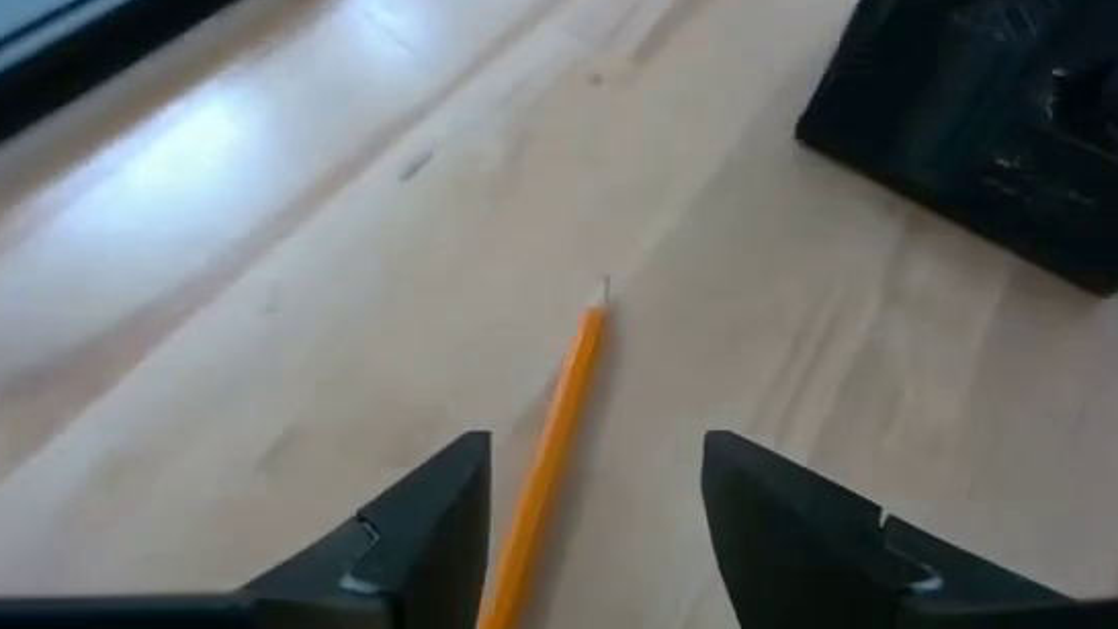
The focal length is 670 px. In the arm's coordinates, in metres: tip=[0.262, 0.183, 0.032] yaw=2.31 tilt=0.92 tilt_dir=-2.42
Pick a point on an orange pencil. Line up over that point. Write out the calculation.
Orange pencil: at (543, 478)
Spot straight below the gripper: (586, 552)
Error right in the image ≈ -0.010 m
Error up in the image ≈ 0.017 m
Image right, in the arm's axes = (cos(yaw), sin(yaw)) = (cos(2.31), sin(2.31)) = (-0.674, 0.739)
Image up, in the arm's axes = (-sin(yaw), cos(yaw)) = (-0.739, -0.674)
Move = error right * image right + error up * image up = -0.010 * (-0.674, 0.739) + 0.017 * (-0.739, -0.674) = (-0.006, -0.019) m
Target = tip + move = (0.262, 0.183) + (-0.006, -0.019) = (0.256, 0.164) m
Distance to move = sqrt((-0.006)^2 + (-0.019)^2) = 0.01992 m
Lined up to begin with (within 0.02 m)? 0.01992 < 0.02, so yes
